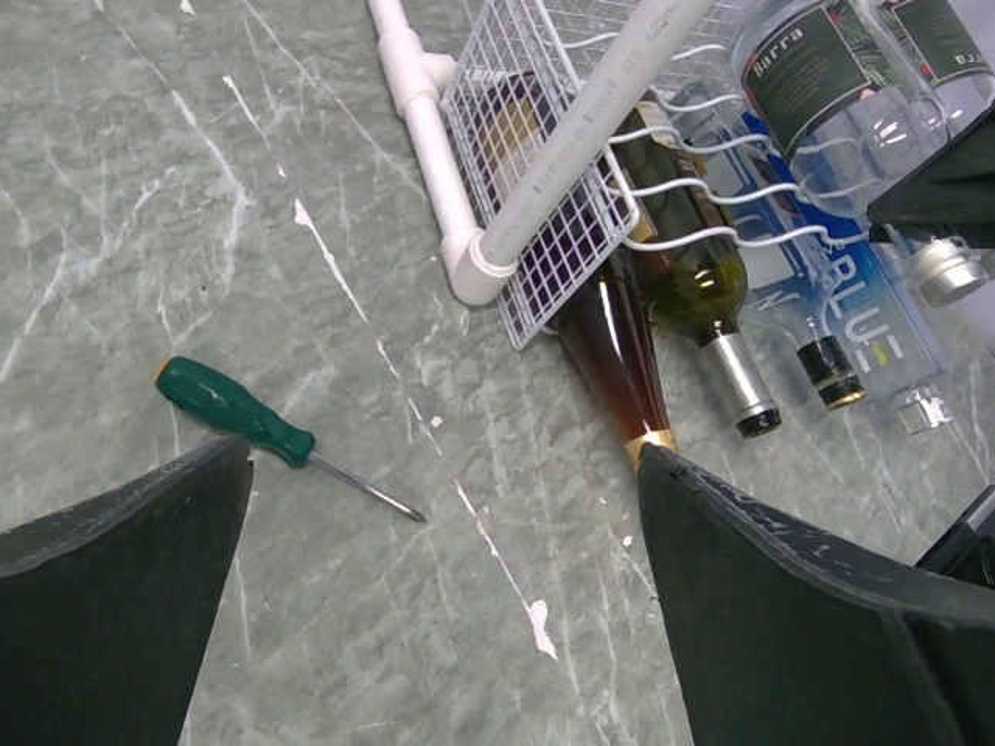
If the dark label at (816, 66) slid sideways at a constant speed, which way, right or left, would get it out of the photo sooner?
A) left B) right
B
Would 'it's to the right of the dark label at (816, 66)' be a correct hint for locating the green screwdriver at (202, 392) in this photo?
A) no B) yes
A
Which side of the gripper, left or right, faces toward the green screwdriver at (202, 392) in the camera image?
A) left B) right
A
